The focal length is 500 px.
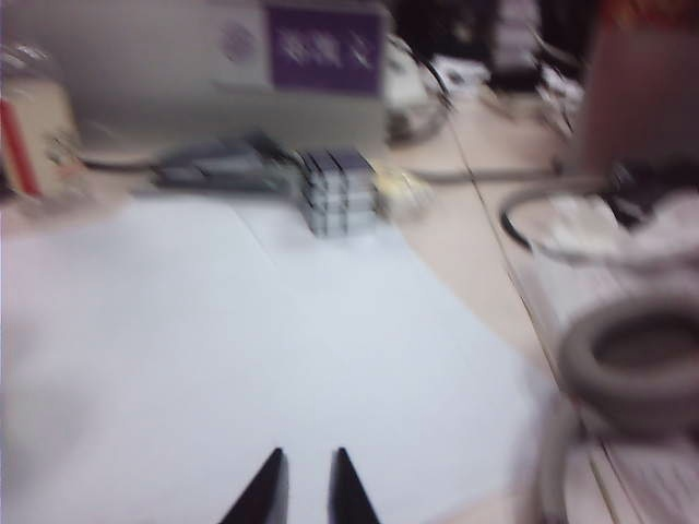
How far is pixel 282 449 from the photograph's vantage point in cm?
26.1

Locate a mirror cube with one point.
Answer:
(344,191)

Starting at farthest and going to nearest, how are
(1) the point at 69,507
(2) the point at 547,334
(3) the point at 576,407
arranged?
(2) the point at 547,334 > (3) the point at 576,407 > (1) the point at 69,507

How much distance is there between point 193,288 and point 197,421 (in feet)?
0.415

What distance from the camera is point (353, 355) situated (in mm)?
322

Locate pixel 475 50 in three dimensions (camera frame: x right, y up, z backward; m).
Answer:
(0.812, 1.424, -3.386)

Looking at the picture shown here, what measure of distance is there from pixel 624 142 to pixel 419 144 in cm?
24.4

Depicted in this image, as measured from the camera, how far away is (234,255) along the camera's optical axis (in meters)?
0.415

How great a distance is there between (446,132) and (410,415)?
528mm

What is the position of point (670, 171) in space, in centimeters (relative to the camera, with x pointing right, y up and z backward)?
(34.4, 9.7, -54.7)

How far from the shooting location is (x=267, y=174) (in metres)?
0.525

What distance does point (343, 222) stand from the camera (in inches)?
17.84

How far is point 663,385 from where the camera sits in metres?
0.242

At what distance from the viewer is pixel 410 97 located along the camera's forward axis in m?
0.663

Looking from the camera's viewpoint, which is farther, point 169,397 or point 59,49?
point 59,49

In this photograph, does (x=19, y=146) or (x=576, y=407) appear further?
(x=19, y=146)

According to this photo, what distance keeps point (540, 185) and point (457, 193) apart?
109 mm

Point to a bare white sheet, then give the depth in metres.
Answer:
(218,360), 0.312 metres

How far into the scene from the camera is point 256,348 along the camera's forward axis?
323mm
